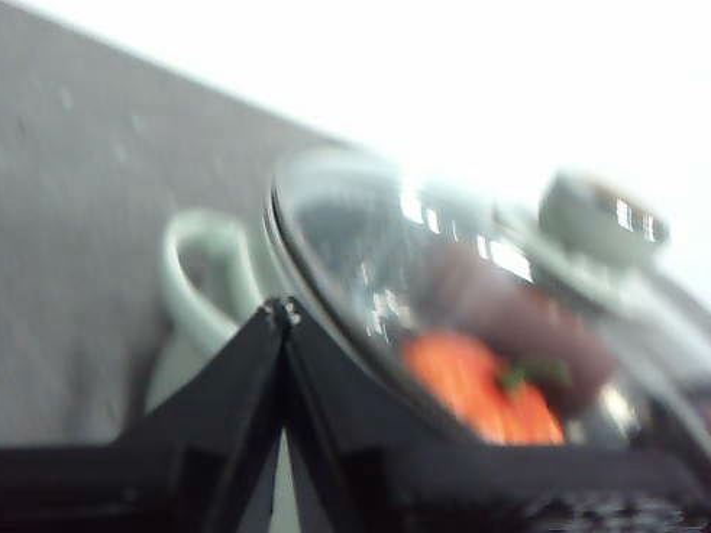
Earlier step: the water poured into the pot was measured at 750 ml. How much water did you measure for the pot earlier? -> 750 ml
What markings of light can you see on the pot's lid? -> Bright white reflected patches
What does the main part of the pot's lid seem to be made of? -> It seems to be made of clear glass.
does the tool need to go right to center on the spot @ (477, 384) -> yes
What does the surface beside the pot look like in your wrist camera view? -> It is a plain grey surface with a few faint lighter specks.
